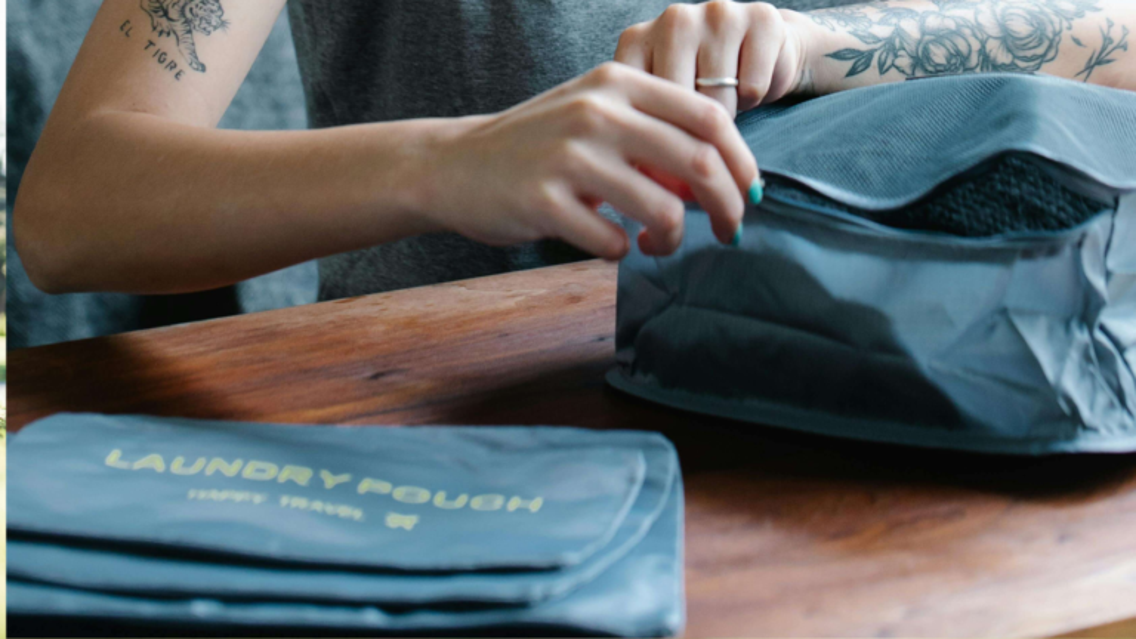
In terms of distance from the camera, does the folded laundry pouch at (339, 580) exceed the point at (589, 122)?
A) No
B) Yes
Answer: A
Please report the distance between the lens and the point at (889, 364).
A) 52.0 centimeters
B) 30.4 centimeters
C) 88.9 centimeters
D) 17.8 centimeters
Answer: A
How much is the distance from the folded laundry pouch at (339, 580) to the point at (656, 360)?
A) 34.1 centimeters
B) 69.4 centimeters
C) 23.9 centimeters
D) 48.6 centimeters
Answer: C
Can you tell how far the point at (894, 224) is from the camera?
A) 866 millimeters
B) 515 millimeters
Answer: B
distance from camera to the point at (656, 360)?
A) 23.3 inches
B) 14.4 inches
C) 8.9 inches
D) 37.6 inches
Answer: A
